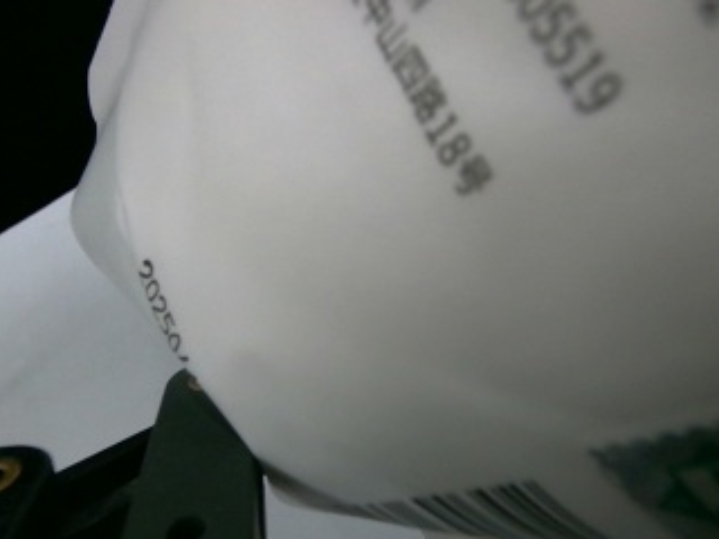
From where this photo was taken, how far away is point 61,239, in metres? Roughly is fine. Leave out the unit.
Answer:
0.31
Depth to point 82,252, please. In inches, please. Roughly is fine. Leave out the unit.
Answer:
11
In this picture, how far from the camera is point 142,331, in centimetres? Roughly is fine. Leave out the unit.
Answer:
22
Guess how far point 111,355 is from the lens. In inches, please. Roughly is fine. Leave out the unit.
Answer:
8
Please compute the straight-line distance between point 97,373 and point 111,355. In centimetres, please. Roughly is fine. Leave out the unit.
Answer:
1
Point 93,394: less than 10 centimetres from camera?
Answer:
no
